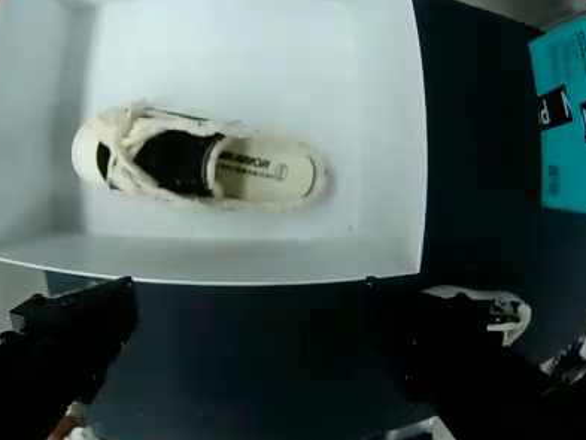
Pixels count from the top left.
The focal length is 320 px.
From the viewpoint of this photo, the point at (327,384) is 40 cm away.
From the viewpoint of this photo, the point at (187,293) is 35 cm away.
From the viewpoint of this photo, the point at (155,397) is 36 cm away.
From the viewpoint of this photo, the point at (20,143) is 23 cm away.
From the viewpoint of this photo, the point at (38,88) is 24 cm away.
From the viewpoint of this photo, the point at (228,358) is 37 cm away.
